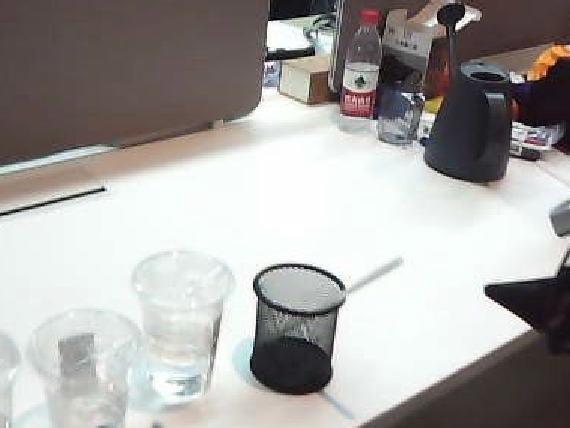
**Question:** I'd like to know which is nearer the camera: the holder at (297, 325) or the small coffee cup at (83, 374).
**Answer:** The small coffee cup, by the look of it.

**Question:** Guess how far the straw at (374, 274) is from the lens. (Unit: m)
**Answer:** Around 0.794m.

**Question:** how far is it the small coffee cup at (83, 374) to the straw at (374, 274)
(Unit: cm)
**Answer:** roughly 39.6cm

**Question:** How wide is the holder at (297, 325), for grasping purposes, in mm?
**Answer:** Around 78mm across.

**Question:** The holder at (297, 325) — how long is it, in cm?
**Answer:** Probably 12.6cm.

